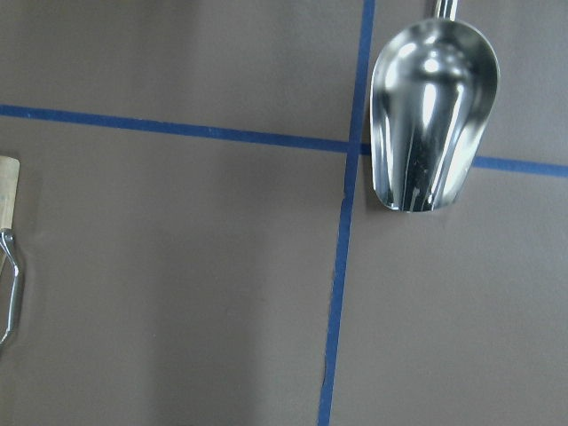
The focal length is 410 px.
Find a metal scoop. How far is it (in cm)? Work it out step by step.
Pixel: (435, 82)
Opposite edges: (392, 209), (455, 21)
Size in pixels = √((455 − 392)² + (209 − 21)²) = 198 px
Actual size ≈ 15.3 cm
Distance = focal length × actual size ÷ size in pixels = 410 × 15.3 ÷ 198 = 31.7 cm
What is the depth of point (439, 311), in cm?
35.2
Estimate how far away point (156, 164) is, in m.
0.361
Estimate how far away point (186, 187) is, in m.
0.360
